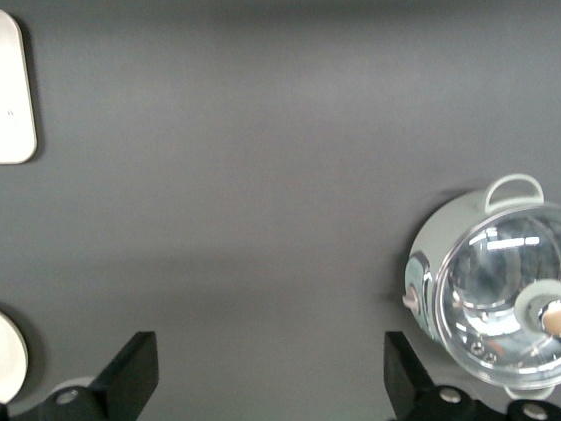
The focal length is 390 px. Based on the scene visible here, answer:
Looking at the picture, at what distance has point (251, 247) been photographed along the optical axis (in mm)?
618

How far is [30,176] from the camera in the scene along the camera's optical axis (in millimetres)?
617

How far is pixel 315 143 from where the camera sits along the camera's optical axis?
584 millimetres

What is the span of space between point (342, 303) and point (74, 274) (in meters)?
0.444

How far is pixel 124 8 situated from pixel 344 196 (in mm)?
428

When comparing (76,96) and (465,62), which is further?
(76,96)

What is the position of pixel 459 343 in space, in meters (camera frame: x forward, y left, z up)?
(0.488, -0.229, -0.170)

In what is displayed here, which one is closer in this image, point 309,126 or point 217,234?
point 309,126

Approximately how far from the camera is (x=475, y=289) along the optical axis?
590 mm

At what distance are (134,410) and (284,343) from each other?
1.768 ft

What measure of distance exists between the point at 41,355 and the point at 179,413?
0.849ft

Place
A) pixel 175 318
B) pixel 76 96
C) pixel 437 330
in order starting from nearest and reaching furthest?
pixel 437 330 → pixel 76 96 → pixel 175 318

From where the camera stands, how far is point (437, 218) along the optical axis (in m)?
0.560

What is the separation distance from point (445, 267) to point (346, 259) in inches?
6.59

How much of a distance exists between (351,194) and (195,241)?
257mm

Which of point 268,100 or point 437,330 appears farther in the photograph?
point 268,100

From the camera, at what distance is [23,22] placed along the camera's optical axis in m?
0.576

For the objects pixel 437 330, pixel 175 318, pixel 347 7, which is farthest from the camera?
pixel 175 318

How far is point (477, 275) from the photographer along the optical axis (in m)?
0.589

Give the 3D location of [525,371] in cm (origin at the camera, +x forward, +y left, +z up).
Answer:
(47.5, -30.7, -20.2)

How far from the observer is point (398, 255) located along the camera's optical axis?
1.997 ft

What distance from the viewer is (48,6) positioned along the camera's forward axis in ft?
1.870

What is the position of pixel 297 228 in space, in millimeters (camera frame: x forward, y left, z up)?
(609, -27, -28)
